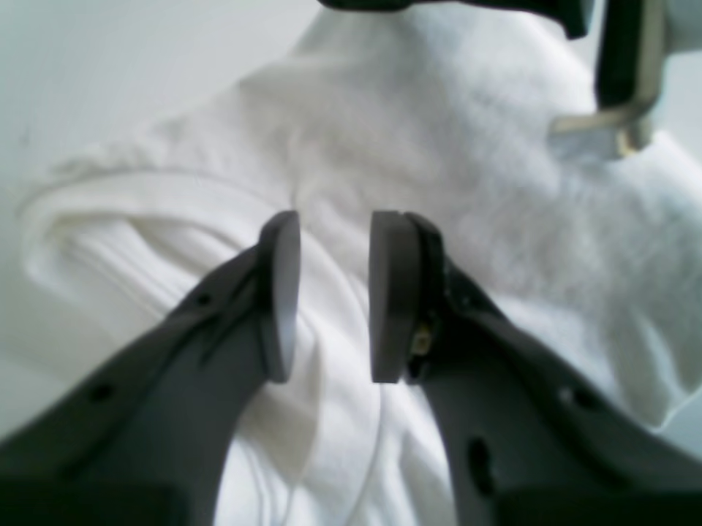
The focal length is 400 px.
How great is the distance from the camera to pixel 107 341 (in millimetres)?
183

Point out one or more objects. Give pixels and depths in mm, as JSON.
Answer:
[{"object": "white T-shirt", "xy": [450, 147], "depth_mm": 190}]

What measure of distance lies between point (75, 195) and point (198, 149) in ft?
0.226

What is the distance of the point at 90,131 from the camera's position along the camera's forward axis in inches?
8.30

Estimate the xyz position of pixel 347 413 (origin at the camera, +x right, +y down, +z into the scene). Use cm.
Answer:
(-0.2, 6.4, 16.9)

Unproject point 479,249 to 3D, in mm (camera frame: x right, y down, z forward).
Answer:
(58, -6, 181)

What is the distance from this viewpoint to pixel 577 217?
177 millimetres

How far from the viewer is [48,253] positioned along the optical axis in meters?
0.197

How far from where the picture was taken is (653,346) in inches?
6.62

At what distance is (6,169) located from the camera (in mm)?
212

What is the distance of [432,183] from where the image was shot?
0.190 meters

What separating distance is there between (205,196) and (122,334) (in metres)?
0.076

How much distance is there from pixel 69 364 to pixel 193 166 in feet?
0.367

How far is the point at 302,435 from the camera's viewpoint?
0.167m

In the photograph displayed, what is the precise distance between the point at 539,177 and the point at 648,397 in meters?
0.103
